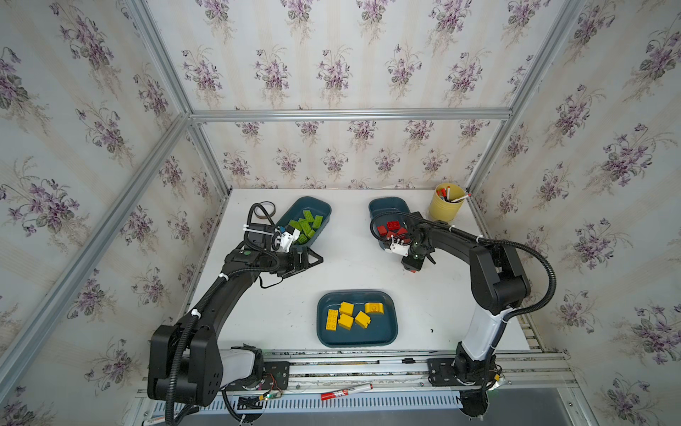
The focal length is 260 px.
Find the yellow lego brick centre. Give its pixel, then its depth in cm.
(346, 307), 85.1 cm
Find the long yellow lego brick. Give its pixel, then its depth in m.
(332, 315), 0.847 m
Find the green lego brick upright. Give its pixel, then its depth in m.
(316, 223), 1.095 m
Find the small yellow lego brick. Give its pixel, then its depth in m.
(345, 321), 0.822 m
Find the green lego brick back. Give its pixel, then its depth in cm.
(307, 214), 112.2 cm
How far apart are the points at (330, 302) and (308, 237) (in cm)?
28.3
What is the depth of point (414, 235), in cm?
76.8
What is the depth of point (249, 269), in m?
0.566
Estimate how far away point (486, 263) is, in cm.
52.0
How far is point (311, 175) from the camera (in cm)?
121.9
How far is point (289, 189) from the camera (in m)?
1.248
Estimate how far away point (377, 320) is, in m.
0.837
